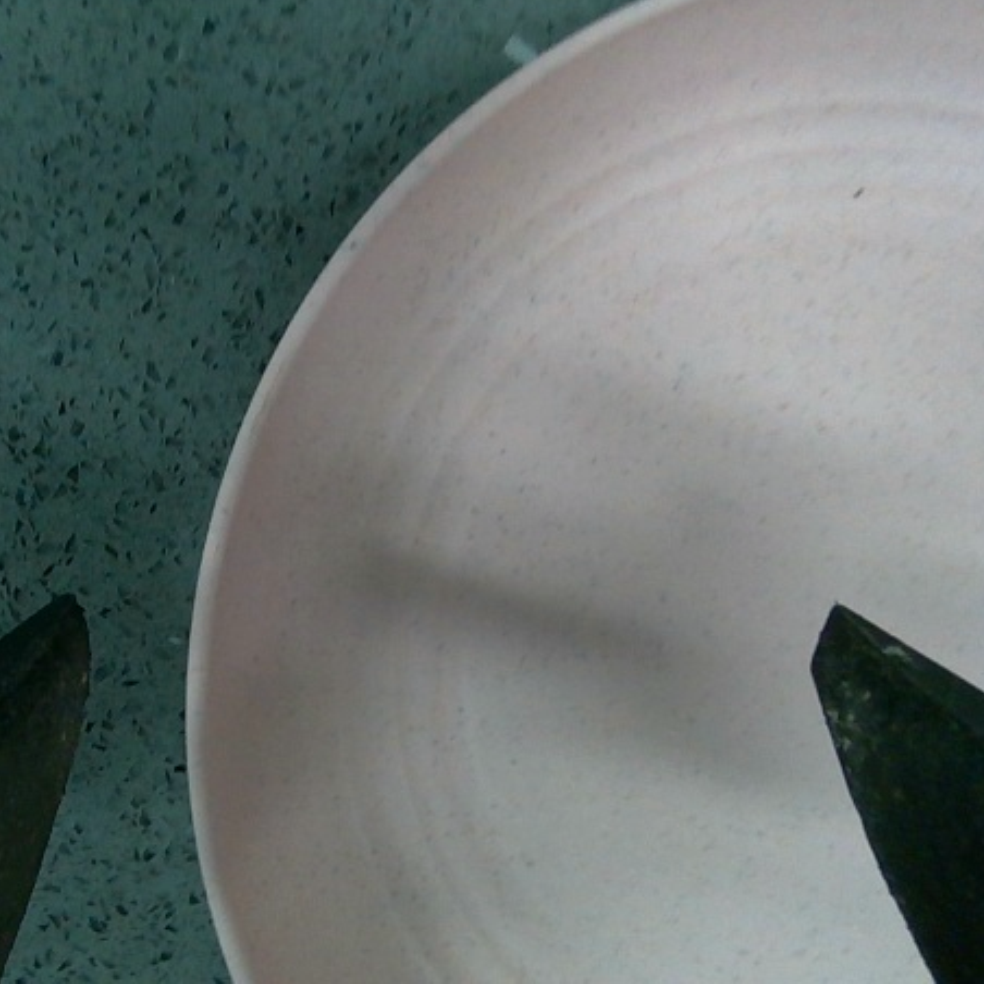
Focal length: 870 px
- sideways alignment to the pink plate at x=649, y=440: right: 4 cm
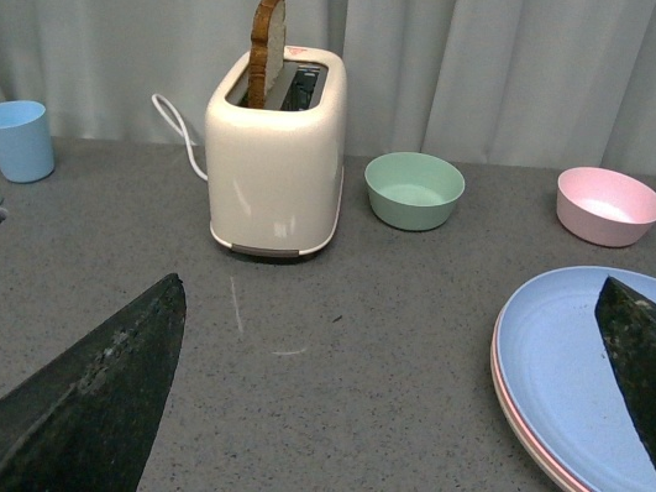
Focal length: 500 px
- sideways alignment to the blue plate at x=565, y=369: right: 18 cm
